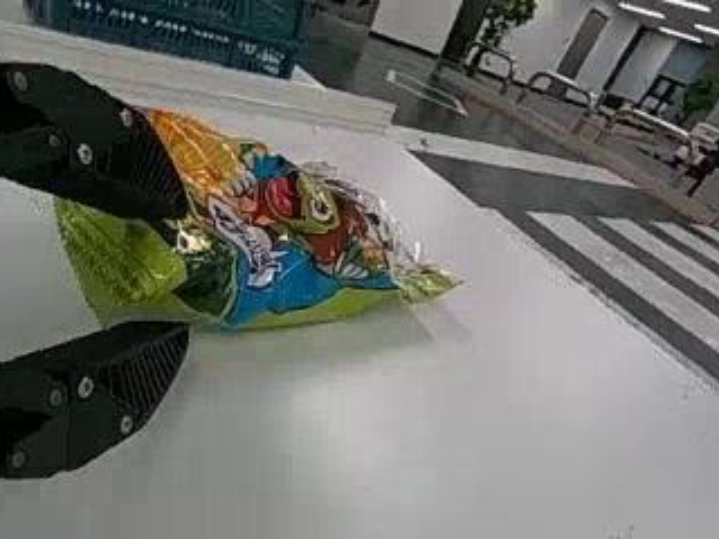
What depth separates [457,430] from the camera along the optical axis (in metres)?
0.252

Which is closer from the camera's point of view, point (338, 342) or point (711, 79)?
point (338, 342)

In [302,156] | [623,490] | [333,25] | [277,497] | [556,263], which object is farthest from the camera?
[333,25]

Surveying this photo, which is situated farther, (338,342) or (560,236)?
(560,236)

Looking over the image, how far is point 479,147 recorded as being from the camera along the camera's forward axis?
4.563 m

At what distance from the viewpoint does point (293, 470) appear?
20.0 cm

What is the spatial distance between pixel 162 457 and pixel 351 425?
85 millimetres

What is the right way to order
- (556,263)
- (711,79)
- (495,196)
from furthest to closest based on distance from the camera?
(711,79), (495,196), (556,263)

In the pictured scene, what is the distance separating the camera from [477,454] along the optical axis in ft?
0.797

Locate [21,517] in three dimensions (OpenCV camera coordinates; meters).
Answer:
(-0.108, 0.079, 0.151)

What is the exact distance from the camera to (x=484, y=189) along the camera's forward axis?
134.87 inches

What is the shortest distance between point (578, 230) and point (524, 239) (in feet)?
2.625

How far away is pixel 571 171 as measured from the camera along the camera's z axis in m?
5.183

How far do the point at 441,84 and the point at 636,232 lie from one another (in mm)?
4438

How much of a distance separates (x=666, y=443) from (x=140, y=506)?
302mm

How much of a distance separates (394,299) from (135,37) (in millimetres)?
468

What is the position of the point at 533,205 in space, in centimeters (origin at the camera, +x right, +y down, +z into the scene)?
(124.9, -46.3, 354.6)

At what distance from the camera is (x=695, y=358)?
233.7 cm

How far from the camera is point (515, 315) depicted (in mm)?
382

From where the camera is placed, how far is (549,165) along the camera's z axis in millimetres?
5067

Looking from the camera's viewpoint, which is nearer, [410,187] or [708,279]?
[410,187]

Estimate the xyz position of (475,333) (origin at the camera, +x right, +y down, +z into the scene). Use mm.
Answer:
(79, 44, 338)

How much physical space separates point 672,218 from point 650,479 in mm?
5639
